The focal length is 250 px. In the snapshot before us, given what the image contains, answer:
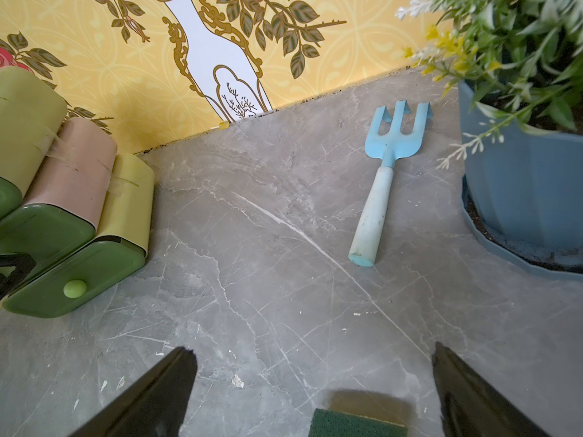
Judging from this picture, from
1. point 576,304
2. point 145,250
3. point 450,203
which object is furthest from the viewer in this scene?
point 145,250

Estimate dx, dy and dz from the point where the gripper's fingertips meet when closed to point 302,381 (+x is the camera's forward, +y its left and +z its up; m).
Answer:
(0.125, -0.004, -0.085)

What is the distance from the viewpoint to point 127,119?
0.596 m

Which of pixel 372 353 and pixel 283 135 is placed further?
pixel 283 135

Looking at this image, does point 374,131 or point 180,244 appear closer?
point 374,131

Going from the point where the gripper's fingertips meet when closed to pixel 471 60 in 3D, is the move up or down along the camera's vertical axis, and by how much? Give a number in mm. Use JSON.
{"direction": "up", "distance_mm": 127}

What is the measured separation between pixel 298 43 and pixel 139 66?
12.30 inches

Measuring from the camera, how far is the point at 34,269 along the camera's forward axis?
0.334 meters

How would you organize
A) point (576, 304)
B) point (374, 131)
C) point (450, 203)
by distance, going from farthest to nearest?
point (374, 131)
point (450, 203)
point (576, 304)

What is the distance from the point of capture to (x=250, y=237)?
1.103 feet

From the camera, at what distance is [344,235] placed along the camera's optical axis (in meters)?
0.275

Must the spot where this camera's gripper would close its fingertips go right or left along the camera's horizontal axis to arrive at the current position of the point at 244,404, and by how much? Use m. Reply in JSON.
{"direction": "left", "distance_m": 0.050}

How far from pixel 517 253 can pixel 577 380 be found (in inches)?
3.28

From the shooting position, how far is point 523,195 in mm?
144

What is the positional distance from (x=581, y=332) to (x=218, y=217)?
39.5cm

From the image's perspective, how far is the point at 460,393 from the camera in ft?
0.235

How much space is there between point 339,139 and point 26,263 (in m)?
0.422

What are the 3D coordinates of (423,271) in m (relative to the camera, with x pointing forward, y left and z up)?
(0.220, -0.122, -0.046)

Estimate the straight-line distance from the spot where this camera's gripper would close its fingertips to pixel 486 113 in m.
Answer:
0.143

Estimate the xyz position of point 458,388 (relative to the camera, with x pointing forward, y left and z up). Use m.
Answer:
(0.073, -0.052, -0.049)

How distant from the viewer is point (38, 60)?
51.2 centimetres

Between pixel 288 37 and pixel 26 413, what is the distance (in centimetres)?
63.0

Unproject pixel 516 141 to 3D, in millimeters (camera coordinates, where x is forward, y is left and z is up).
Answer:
(119, -116, 37)

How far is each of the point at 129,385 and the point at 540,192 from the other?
0.422 m

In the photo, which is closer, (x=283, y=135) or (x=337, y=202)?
(x=337, y=202)

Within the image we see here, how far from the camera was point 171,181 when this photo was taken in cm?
50.3

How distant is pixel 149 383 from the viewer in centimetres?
7.6
